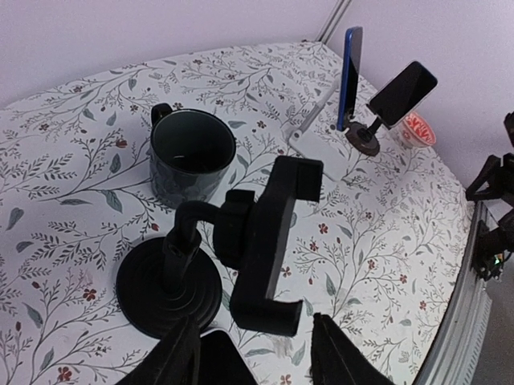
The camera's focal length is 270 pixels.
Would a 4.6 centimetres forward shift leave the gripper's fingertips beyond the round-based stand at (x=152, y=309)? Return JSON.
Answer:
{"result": false}
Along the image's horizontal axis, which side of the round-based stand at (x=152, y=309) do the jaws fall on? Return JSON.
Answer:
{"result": "right"}
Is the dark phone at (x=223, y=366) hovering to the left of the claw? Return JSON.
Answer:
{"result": true}
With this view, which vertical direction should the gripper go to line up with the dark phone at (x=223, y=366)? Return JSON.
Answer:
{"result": "down"}
